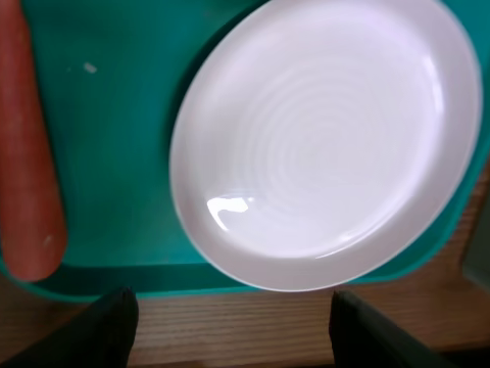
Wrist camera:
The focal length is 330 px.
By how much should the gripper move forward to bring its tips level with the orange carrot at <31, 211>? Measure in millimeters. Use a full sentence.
The along-axis distance from the fingertips to the orange carrot at <31, 211> works out to 69 millimeters.
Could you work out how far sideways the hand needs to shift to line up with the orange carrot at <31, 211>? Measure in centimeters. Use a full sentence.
The arm's lateral step to align the jaws with the orange carrot at <31, 211> is 9.9 centimeters left.
